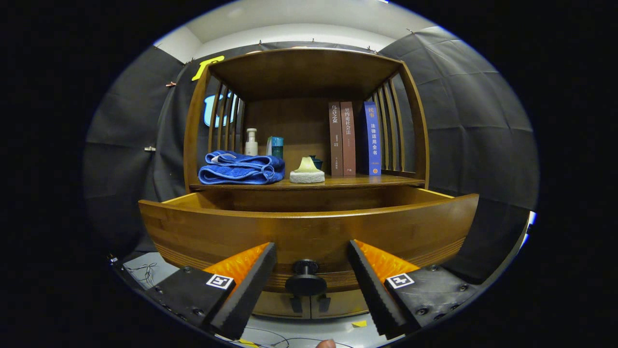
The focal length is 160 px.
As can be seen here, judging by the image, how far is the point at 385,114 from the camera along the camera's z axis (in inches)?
18.30

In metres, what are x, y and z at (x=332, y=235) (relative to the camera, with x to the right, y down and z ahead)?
(0.018, 0.056, 0.132)

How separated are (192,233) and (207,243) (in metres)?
0.022

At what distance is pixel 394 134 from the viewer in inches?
16.78

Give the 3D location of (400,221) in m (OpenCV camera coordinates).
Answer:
(0.085, 0.046, 0.133)

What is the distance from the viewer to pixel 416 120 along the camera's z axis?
296mm

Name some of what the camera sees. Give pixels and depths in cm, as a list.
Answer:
- towel (240, 167): 30.2 cm
- drawer (309, 227): 13.0 cm

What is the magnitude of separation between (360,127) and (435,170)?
594 mm

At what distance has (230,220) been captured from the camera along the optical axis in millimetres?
127

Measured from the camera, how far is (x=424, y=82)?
63.1 cm

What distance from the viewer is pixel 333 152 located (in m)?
0.473

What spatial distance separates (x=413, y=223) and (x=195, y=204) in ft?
1.255

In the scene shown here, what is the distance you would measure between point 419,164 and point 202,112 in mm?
1272

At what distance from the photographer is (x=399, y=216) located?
5.23 inches

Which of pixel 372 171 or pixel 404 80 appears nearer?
pixel 404 80

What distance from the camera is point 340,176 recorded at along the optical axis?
1.506ft

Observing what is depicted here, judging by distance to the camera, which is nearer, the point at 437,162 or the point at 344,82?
the point at 344,82
